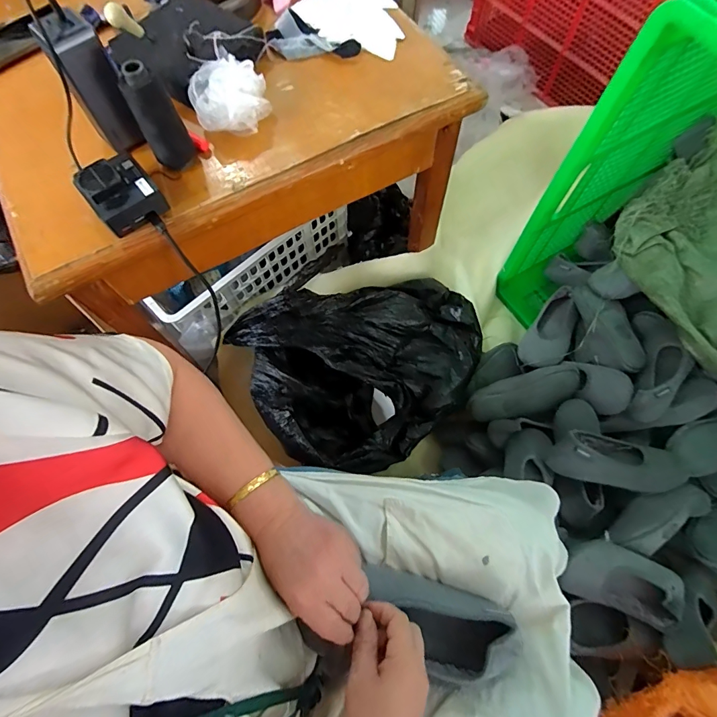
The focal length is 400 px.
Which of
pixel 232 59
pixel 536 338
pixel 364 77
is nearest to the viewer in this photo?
pixel 232 59

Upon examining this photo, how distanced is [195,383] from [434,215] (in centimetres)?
57.9

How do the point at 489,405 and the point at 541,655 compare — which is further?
the point at 489,405

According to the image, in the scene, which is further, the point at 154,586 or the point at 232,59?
the point at 232,59

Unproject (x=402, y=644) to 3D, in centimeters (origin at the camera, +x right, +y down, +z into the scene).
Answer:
(3.9, 25.3, 35.8)

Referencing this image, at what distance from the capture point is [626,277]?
0.89 metres

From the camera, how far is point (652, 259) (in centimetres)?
85.0

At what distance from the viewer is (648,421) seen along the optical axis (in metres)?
0.80

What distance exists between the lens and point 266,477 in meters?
0.40

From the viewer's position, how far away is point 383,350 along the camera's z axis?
2.661 ft

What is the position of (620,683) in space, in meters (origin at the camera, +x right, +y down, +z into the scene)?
(0.426, 0.528, 0.656)

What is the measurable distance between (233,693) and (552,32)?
166.8cm

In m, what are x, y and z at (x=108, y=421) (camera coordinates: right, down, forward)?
(-0.149, 0.038, 0.240)

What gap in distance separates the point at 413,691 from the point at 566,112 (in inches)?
54.77

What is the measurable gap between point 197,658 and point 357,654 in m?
0.17

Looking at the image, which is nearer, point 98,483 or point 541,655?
point 98,483

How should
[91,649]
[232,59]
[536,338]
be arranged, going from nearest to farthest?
[91,649]
[232,59]
[536,338]

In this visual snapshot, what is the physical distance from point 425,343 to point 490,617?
52.8 cm

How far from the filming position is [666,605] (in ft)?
2.18

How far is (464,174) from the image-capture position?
115.2cm

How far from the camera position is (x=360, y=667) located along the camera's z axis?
0.35 metres

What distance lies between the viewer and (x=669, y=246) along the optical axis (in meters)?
0.86

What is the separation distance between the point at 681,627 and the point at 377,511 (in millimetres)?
589
